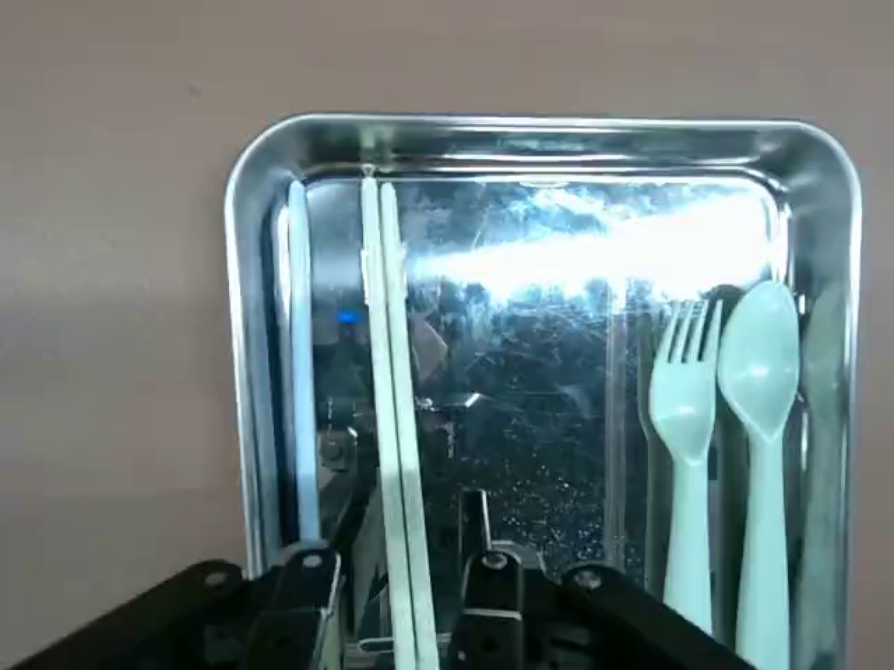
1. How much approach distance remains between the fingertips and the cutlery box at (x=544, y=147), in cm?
3.8 cm from the fingertips.
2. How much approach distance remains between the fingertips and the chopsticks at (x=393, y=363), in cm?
2.4 cm from the fingertips.
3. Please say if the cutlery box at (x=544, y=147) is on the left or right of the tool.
Right.
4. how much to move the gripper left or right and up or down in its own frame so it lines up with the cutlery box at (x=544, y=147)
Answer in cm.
It's 3.9 cm right and 11.2 cm up in the gripper's frame.
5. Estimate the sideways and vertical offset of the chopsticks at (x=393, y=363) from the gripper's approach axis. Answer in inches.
To center the chopsticks at (x=393, y=363) on the tool axis, the gripper moves 0.4 in left and 1.6 in up.
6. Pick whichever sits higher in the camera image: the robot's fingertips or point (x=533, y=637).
In the camera image, the robot's fingertips appear higher than point (x=533, y=637).
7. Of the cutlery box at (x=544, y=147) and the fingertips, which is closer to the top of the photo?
The cutlery box at (x=544, y=147) is closer to the top edge than the fingertips.
